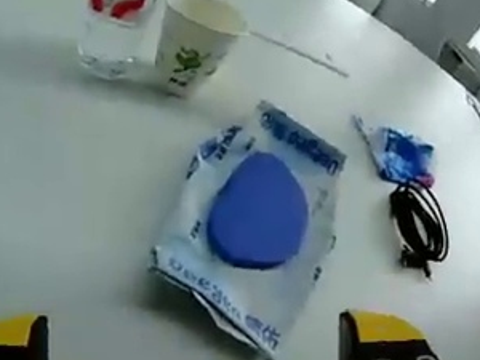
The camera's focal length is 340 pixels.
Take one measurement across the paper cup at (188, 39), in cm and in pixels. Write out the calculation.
Real size ≈ 5.9 cm
Opposite edges: (163, 20), (219, 64)
Size in pixels = √((219 - 163)² + (64 - 20)²) = 71 px
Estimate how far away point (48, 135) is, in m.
0.230
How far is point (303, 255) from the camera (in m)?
0.244
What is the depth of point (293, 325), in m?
0.212
